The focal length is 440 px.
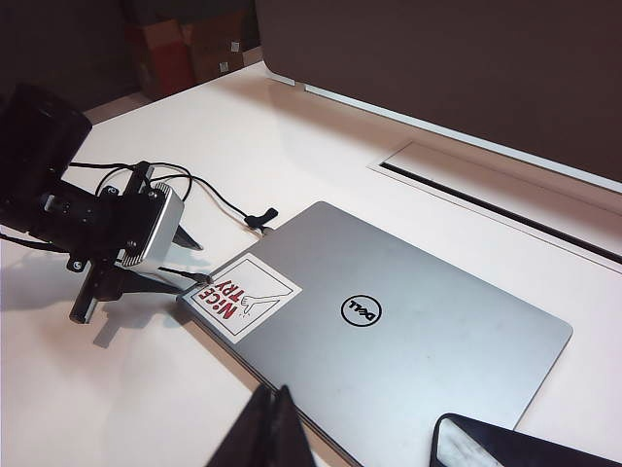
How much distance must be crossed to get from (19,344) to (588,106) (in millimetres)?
702

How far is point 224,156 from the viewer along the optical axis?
736mm

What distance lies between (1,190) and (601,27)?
616mm

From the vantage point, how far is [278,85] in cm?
96.3

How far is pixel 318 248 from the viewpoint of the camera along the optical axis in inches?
20.20

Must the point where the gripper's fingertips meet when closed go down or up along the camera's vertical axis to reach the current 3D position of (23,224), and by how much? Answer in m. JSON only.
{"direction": "up", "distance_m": 0.044}

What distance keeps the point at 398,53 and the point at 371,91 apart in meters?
0.097

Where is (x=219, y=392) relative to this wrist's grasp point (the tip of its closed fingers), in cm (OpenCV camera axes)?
(-7.9, 10.8, 30.4)

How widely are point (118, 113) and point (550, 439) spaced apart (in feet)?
10.275

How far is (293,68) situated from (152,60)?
222.6 centimetres

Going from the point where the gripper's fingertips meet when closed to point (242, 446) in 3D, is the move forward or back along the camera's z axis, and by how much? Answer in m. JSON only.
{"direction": "back", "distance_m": 0.017}

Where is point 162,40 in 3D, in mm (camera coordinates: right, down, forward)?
(-948, -1180, 2739)

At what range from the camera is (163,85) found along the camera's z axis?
2875mm

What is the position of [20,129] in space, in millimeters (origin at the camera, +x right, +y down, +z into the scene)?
(-229, -79, 343)

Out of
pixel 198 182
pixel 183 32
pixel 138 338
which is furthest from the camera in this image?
pixel 183 32

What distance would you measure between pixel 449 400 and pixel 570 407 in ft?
0.347

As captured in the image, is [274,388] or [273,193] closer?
[274,388]

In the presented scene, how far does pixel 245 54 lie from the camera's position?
130.89 inches

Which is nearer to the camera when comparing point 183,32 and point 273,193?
point 273,193

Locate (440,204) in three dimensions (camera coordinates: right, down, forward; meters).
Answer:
(0.168, -0.037, 0.599)

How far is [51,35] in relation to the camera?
2.659m

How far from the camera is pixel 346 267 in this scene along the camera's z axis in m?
0.486

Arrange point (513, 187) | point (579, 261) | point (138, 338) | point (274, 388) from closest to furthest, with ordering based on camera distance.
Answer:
point (274, 388) < point (138, 338) < point (579, 261) < point (513, 187)

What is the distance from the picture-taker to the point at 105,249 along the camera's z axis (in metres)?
0.405

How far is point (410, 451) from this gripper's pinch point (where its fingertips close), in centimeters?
28.0

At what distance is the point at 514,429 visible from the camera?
13.55 inches

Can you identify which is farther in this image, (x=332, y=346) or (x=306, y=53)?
(x=306, y=53)
